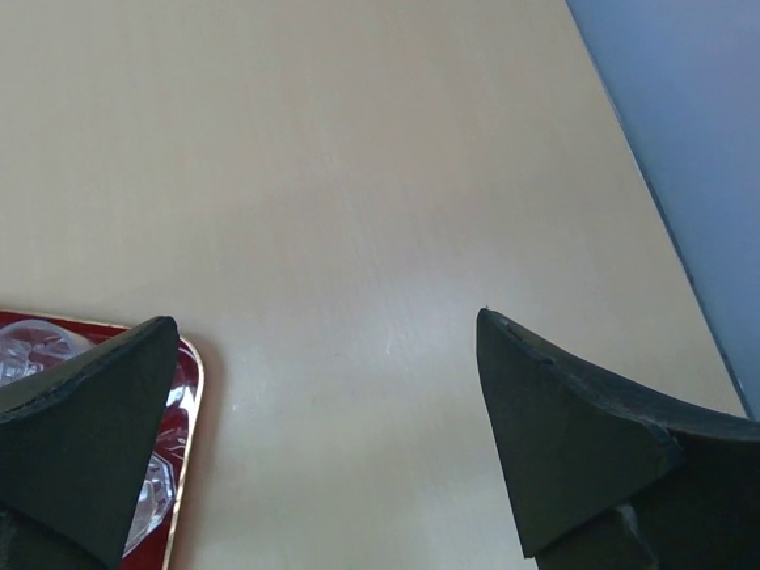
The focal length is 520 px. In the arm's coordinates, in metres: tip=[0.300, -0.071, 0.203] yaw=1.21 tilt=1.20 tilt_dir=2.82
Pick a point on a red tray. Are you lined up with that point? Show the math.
Red tray: at (159, 537)
Going straight down, the gripper lands at: (368, 382)
Offset right in the image ≈ -0.120 m
Offset up in the image ≈ -0.086 m
Image right, in the arm's axes = (cos(yaw), sin(yaw)) = (cos(1.21), sin(1.21)) = (0.353, 0.936)
Image up, in the arm's axes = (-sin(yaw), cos(yaw)) = (-0.936, 0.353)
Move = offset right × image right + offset up × image up = -0.120 × (0.353, 0.936) + (-0.086) × (-0.936, 0.353) = (0.038, -0.143) m
Goal = tip + move = (0.300, -0.071) + (0.038, -0.143) = (0.338, -0.214) m
Length of the move = √(0.038² + (-0.143)²) = 0.148 m
Lined up (within 0.02 m)? 0.148 ≥ 0.02, so no
